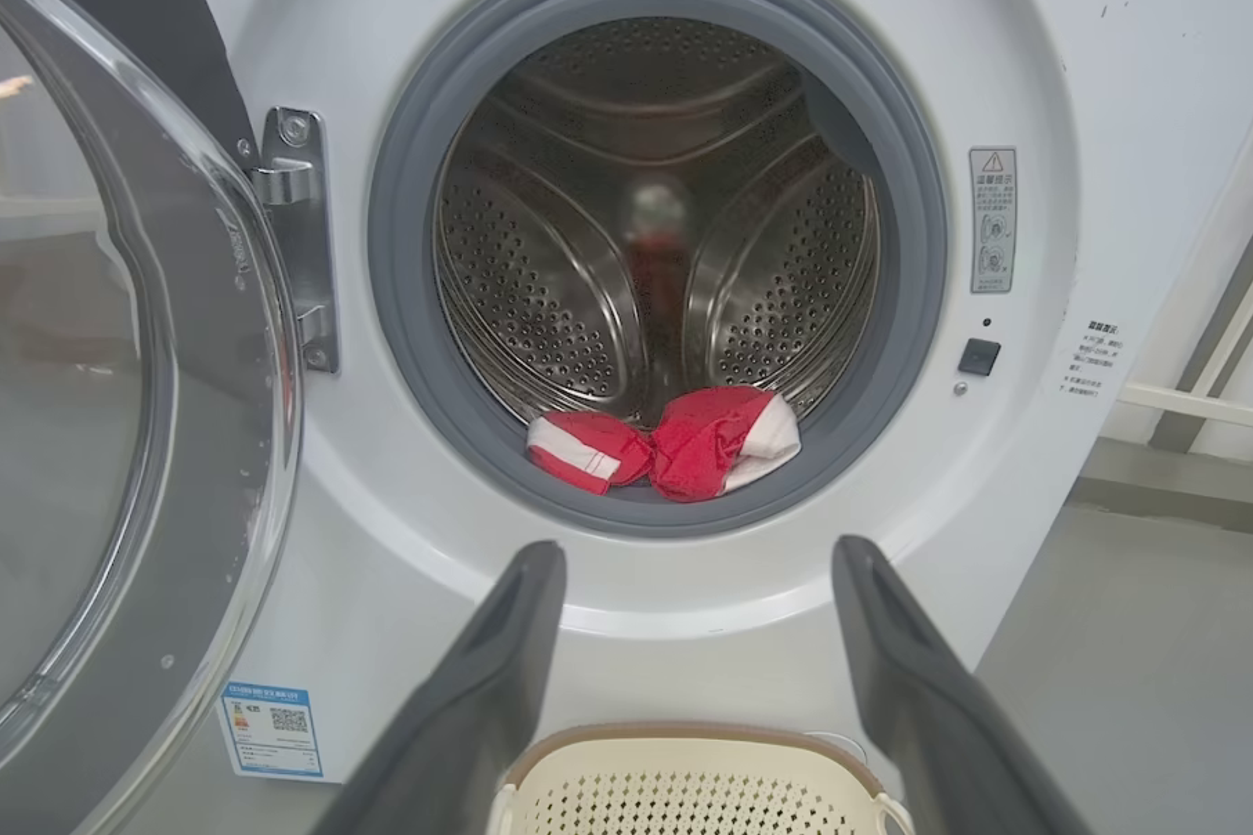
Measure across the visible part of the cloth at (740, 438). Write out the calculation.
Physical size ~ 10.7 cm
Edges: (654, 451), (797, 431)
Size in the image = sqrt((797 - 654)**2 + (451 - 431)**2) = 144 px
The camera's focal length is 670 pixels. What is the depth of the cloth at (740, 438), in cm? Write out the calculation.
Distance from the camera = focal length * physical size / size in the image = 670 * 10.7 / 144 = 49.8 cm
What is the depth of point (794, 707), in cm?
56.3
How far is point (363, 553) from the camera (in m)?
0.46
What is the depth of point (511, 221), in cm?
72.3
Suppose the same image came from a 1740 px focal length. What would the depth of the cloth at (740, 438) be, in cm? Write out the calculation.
Distance from the camera = focal length * physical size / size in the image = 1740 * 10.7 / 144 = 129.3 cm
